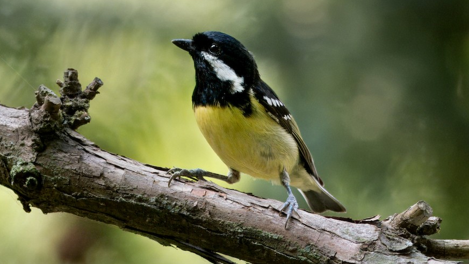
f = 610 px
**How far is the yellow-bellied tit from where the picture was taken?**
24.1cm

